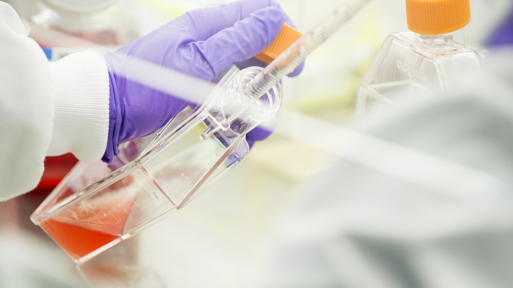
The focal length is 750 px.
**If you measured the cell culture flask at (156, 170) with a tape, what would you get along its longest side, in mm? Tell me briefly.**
Estimated 152 millimeters.

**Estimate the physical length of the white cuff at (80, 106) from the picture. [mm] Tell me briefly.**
59 millimeters or so.

